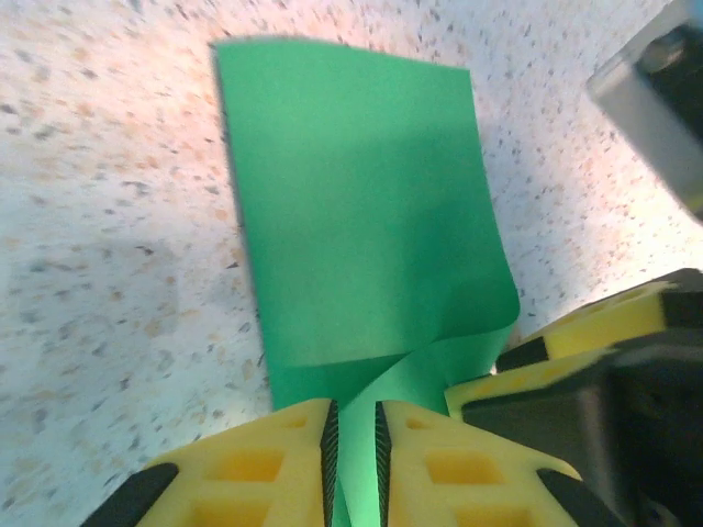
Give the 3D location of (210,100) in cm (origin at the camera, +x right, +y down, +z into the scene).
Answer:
(-3.8, -4.4, 11.5)

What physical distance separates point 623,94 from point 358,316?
0.086 metres

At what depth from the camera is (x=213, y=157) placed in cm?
11.4

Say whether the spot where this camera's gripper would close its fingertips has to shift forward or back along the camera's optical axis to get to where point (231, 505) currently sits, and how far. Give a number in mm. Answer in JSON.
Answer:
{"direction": "back", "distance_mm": 34}

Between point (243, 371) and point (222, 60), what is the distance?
8.5 cm

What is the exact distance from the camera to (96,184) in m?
0.101

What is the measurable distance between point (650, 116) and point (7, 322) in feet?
0.450

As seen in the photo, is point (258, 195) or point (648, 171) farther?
point (648, 171)

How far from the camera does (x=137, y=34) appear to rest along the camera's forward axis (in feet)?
0.351

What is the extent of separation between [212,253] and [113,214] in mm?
25

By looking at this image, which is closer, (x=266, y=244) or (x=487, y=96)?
(x=266, y=244)

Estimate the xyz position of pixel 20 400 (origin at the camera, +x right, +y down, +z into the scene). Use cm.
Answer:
(-7.2, 3.0, 9.2)

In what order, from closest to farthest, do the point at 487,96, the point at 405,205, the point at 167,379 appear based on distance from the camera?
1. the point at 167,379
2. the point at 405,205
3. the point at 487,96

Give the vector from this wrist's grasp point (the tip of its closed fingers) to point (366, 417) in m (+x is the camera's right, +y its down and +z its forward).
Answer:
(0.003, 0.013, 0.038)

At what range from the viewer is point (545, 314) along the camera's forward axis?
17.5cm

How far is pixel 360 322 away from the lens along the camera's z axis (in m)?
0.132

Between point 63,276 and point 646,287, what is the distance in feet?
0.526

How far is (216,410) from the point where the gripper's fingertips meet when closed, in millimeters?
41

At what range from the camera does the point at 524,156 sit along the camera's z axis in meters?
0.174

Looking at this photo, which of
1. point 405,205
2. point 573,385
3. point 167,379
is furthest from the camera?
point 405,205

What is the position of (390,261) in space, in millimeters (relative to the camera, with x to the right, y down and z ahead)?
(13, 0, 139)

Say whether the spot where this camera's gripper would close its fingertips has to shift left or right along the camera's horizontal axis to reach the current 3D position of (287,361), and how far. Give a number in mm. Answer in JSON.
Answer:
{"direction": "left", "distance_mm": 19}

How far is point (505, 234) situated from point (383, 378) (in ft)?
0.248

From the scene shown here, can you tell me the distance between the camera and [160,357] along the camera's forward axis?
10.5cm

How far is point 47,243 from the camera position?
0.313 ft

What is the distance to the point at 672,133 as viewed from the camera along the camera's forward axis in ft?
0.257

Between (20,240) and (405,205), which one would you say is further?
(405,205)
